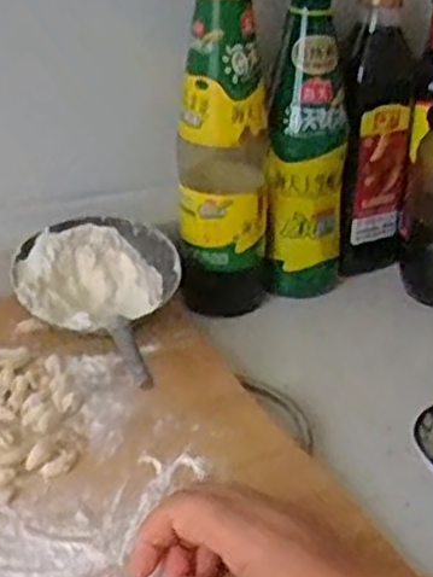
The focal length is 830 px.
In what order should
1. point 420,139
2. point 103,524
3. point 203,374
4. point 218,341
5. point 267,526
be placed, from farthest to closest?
1. point 420,139
2. point 218,341
3. point 203,374
4. point 103,524
5. point 267,526

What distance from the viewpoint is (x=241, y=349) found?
636mm

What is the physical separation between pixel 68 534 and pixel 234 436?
0.405 ft

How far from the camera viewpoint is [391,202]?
727 millimetres

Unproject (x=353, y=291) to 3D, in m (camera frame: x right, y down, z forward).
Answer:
(0.121, 0.003, 0.724)

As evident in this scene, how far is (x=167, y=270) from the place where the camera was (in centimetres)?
62.8

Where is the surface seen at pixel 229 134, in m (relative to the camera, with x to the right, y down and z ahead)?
(0.010, -0.108, 0.601)

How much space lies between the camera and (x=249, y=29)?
0.59 m

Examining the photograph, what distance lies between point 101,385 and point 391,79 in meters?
0.35

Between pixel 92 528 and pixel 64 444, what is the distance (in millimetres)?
74

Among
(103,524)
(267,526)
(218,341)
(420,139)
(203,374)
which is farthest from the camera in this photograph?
(420,139)

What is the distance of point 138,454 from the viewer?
483 millimetres

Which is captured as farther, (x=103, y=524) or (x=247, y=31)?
(x=247, y=31)

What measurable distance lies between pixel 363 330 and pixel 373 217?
0.385 feet

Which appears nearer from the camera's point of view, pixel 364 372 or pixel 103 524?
pixel 103 524

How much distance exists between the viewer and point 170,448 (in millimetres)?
491

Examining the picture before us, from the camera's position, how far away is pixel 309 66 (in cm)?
62.9

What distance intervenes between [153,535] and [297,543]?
0.07m

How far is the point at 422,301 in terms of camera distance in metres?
0.70

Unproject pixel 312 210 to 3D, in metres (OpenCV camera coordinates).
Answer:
(0.077, -0.062, 0.667)

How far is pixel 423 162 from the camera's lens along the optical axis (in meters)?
0.69

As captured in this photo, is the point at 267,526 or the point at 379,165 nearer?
the point at 267,526

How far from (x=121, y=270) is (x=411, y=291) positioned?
247mm
